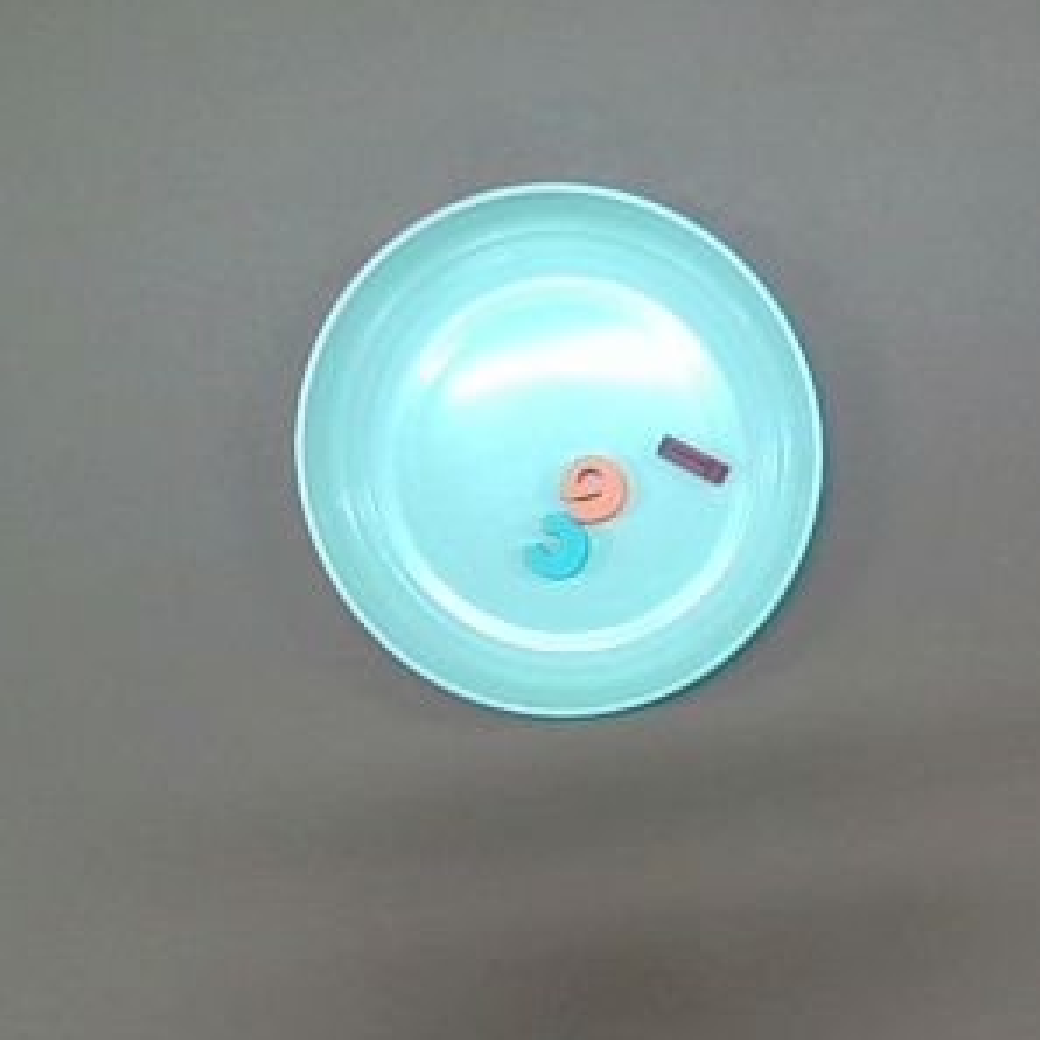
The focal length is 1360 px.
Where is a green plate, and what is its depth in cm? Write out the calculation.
Pixel: (439, 341)
Edges: (560, 183), (560, 716)
Span in the image = 716 - 183 = 533 px
Real span ≈ 19.8 cm
Distance = focal length · real span / span in the image = 1360 · 19.8 / 533 = 50.5 cm
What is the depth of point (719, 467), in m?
0.528
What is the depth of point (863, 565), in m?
0.546
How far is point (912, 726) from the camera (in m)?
0.558
